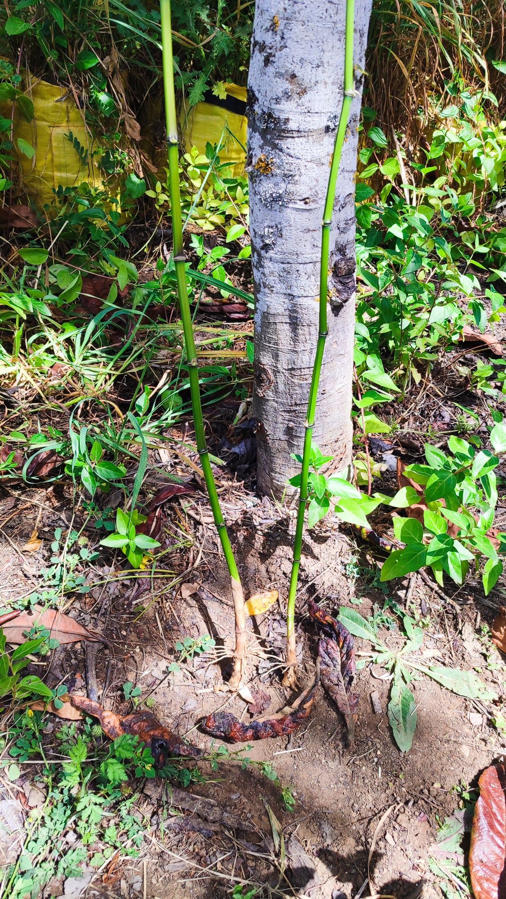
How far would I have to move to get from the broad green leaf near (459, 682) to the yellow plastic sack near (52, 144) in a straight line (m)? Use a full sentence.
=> From the broad green leaf near (459, 682) to the yellow plastic sack near (52, 144) it is 1.125 metres.
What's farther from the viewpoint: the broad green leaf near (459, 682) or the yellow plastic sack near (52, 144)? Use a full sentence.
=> Comparing the broad green leaf near (459, 682) with the yellow plastic sack near (52, 144), the object at greater depth is the yellow plastic sack.
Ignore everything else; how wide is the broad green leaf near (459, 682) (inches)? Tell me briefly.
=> The broad green leaf near (459, 682) is roughly 1.0 inches across.
